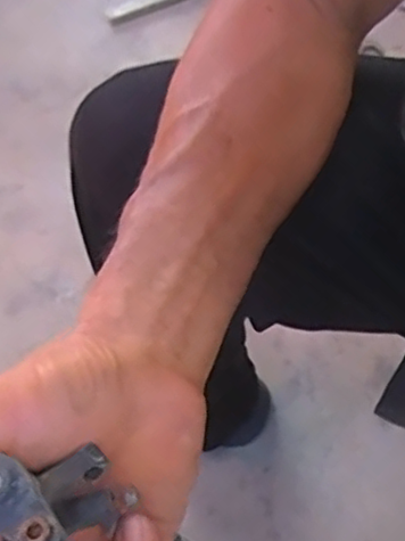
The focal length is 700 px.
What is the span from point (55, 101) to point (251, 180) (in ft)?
3.00

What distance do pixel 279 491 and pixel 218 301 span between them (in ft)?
1.77

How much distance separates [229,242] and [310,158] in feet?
0.25

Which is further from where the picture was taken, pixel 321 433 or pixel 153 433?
pixel 321 433

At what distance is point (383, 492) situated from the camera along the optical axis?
2.572 ft

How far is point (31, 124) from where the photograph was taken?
116.9 centimetres

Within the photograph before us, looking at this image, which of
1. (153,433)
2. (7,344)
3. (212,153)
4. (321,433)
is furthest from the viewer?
(7,344)

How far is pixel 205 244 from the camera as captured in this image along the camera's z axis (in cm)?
32.1

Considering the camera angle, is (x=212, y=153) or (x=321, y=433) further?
(x=321, y=433)

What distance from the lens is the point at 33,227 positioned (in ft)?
3.40

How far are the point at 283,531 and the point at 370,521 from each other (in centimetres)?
10.1

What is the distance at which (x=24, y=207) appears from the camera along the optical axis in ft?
3.49

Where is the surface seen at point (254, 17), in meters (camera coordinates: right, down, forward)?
(0.027, -0.125, 0.367)

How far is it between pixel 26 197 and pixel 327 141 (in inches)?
30.12

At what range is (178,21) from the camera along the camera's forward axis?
4.111ft

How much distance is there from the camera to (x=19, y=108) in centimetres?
118.8

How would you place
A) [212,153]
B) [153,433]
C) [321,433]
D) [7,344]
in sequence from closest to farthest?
[153,433] < [212,153] < [321,433] < [7,344]

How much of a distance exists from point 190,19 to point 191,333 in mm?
1061

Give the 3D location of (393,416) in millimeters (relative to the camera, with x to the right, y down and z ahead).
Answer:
(147, 113, 523)

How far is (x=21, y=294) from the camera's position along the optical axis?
98.4cm

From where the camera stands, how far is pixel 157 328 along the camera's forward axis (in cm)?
29.5

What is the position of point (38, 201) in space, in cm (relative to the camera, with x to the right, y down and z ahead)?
(-23.4, -9.6, 106.6)

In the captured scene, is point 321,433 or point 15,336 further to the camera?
point 15,336
